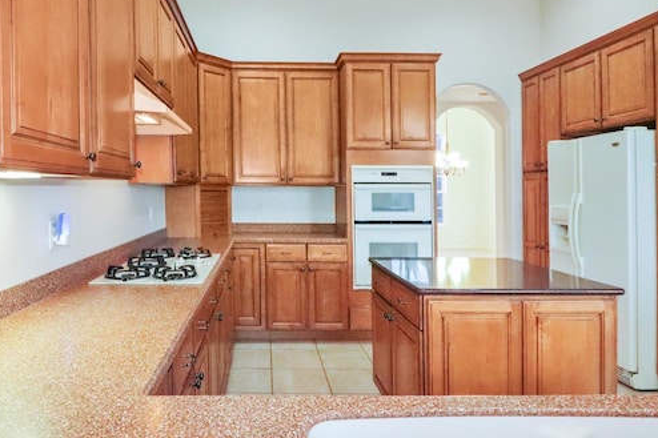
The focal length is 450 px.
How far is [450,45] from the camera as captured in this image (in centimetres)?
473

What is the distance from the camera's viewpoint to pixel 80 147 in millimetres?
1249

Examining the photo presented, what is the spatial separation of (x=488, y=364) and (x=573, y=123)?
2549 mm

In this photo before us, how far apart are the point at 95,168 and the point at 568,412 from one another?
4.53 feet

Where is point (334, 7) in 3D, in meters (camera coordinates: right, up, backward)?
(0.06, 2.18, -4.55)

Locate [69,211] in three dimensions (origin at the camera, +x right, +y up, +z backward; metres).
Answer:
(-1.18, 0.04, -1.97)

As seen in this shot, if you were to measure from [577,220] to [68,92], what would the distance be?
344cm

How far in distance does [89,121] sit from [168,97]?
1.21 meters

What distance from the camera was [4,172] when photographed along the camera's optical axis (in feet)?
3.67

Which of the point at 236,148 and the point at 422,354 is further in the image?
the point at 236,148

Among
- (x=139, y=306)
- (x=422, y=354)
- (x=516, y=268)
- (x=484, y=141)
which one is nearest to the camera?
(x=139, y=306)

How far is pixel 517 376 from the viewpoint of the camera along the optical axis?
83.6 inches

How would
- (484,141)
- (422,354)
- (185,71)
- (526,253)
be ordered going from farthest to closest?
(484,141) > (526,253) > (185,71) > (422,354)

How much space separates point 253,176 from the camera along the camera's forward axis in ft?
13.9

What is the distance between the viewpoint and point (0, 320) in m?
1.40

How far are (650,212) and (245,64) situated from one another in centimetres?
337

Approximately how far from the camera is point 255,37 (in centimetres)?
443

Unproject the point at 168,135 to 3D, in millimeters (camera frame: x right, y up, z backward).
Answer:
(-924, 483, -2502)

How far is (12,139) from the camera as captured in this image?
0.89 metres

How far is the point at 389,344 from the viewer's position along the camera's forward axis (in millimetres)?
2573

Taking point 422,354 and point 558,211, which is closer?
point 422,354

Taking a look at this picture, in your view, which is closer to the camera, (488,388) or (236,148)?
(488,388)

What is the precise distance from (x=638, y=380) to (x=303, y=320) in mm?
2439
